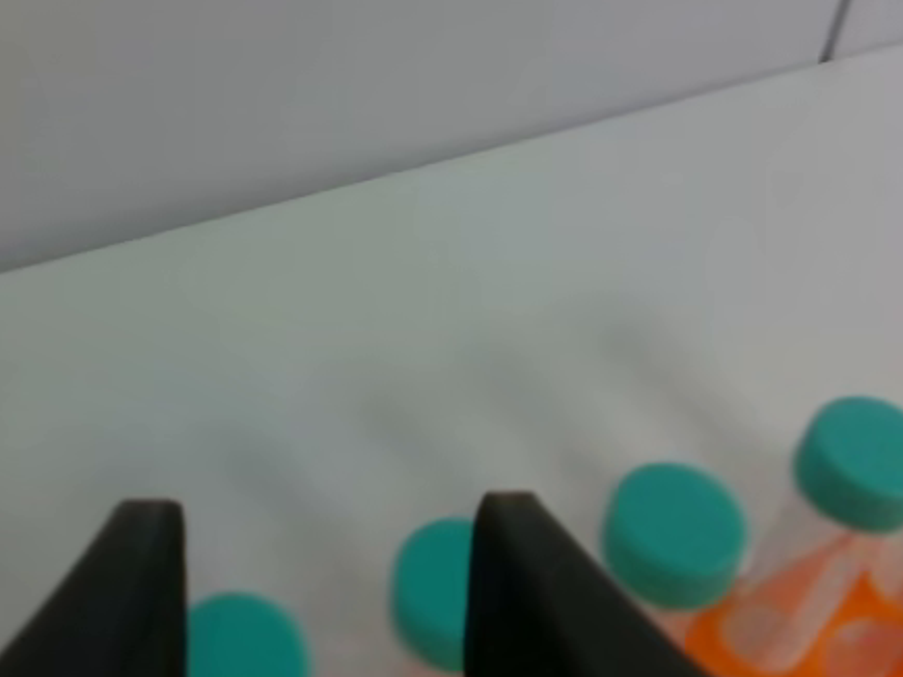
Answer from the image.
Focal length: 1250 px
hand lined up w/ the test tube at pixel (864, 459) to within 4 cm?
Nope.
From the camera, how far is the test tube at pixel (864, 459), in cm?
20.8
